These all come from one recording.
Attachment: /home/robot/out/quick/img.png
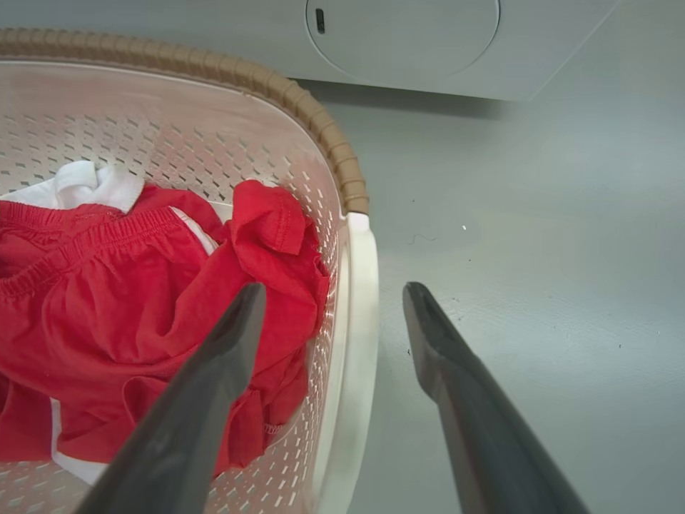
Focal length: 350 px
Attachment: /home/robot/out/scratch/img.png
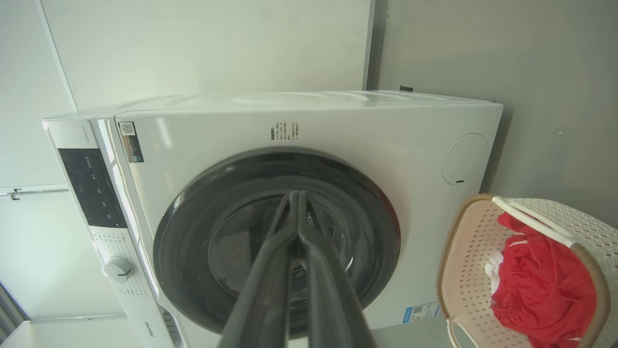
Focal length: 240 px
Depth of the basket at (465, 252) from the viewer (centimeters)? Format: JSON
{"result_cm": 47}
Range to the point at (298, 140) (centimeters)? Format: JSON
{"result_cm": 41}
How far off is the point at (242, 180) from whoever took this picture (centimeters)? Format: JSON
{"result_cm": 41}
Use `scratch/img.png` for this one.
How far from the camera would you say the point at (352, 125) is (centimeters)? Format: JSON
{"result_cm": 42}
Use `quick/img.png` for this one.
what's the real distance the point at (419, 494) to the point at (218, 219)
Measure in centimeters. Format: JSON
{"result_cm": 23}
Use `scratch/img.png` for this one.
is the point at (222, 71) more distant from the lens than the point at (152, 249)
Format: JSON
{"result": true}
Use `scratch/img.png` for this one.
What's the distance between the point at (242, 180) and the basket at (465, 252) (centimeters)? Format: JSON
{"result_cm": 45}
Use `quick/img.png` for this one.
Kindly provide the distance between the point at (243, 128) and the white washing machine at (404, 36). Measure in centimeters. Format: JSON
{"result_cm": 12}
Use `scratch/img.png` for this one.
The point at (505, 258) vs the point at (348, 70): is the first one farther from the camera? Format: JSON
{"result": false}
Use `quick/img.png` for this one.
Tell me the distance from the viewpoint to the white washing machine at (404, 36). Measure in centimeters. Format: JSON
{"result_cm": 23}
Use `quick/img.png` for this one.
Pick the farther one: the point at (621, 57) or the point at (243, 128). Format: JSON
{"result": "point at (621, 57)"}
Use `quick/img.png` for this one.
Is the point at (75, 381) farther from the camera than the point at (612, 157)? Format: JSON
{"result": false}
